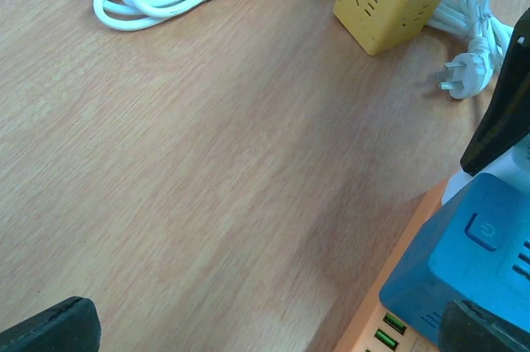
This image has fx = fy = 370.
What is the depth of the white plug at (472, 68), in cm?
28.4
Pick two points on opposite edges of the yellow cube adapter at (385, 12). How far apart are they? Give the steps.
True size ≈ 7.9 cm
Endpoints: (334, 12), (432, 12)
Size in pixels = 432 - 334 = 98 px
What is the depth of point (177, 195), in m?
0.234
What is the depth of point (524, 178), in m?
0.159
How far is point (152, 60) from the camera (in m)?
0.278
